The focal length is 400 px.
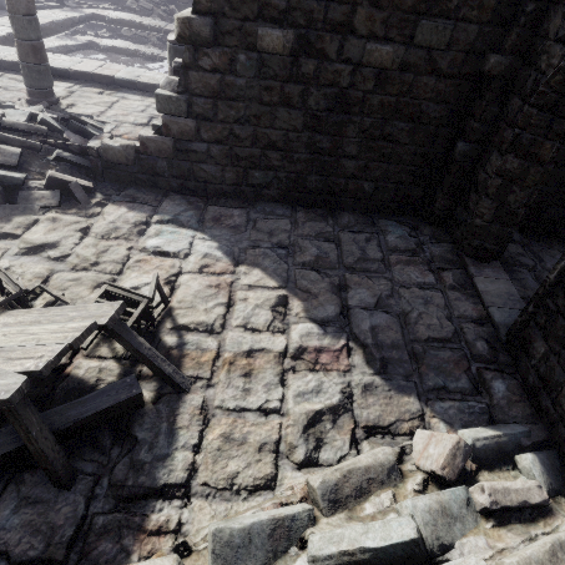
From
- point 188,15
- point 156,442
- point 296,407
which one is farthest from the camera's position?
point 188,15

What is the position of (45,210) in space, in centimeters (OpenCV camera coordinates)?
(-400, -127, 693)

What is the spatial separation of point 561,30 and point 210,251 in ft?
19.6

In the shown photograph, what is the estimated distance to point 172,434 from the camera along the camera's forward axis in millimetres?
4448

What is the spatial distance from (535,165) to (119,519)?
6643 millimetres

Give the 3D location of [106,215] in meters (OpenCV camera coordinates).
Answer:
(-3.04, -1.21, 7.06)

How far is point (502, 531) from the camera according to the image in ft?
11.8

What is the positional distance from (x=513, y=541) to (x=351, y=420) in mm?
1781

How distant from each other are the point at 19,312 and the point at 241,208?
406 cm

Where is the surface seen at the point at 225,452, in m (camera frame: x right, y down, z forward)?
(-0.57, 1.71, 4.36)

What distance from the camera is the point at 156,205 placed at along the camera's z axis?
7479mm

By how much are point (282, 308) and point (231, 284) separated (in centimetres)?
89

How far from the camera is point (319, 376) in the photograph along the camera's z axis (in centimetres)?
511

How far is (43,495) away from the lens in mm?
3939

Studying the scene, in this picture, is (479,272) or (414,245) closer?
(479,272)

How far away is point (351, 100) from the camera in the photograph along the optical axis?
6.57 meters

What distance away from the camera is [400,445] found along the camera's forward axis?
178 inches

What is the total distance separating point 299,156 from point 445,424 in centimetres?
502

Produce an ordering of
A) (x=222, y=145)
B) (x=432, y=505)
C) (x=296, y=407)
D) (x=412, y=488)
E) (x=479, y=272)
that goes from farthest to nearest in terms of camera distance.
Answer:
(x=222, y=145)
(x=479, y=272)
(x=296, y=407)
(x=412, y=488)
(x=432, y=505)

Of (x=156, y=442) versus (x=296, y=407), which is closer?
(x=156, y=442)

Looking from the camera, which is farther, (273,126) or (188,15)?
(273,126)

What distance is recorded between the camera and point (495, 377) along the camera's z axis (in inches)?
210

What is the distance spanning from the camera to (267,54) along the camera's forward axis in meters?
6.14
